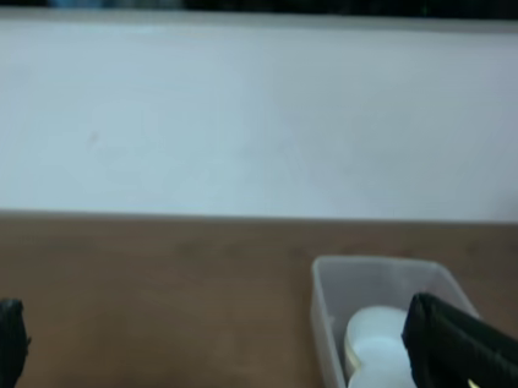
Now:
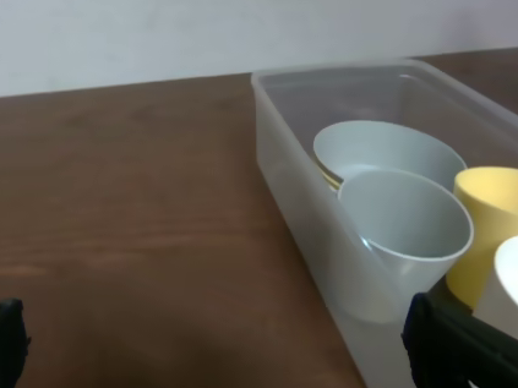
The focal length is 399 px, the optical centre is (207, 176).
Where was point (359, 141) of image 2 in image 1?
[388, 321]
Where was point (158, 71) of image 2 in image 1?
[249, 210]
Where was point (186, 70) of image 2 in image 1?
[271, 212]
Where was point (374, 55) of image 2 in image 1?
[430, 216]
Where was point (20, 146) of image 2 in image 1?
[147, 265]
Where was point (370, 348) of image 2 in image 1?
out of view
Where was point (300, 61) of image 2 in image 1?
[364, 215]
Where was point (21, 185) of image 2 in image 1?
[148, 301]
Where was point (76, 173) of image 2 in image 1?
[184, 298]
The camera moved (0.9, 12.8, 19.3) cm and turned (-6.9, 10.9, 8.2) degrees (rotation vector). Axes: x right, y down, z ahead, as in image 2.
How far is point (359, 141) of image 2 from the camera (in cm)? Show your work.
Match in image 1: (388, 321)
Lens distortion: small
Without the rotation = (388, 321) rotated by (6.9, -10.9, -8.2) degrees = (312, 242)
Parallax in y = 242 − 141 = 101 px
Pixels from centre = 242 − 176 = 66 px
Depth = (focal length × move down − pixels from centre × move ahead) / parallax = (399 × 12.8 − 66 × 19.3) / 101 = (5107.2 − 1273.8) / 101 = 3833.4 / 101 = 38.0 cm
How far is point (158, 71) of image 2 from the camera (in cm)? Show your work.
Match in image 1: (249, 210)
Lens distortion: small
Without the rotation = (249, 210) rotated by (6.9, -10.9, -8.2) degrees = (174, 161)
Parallax in y = 161 − 71 = 90 px
Pixels from centre = 161 − 176 = -15 px
Depth = (focal length × move down − pixels from centre × move ahead) / parallax = (399 × 12.8 − (-15) × 19.3) / 90 = (5107.2 − (-289.5)) / 90 = 5396.7 / 90 = 60.0 cm
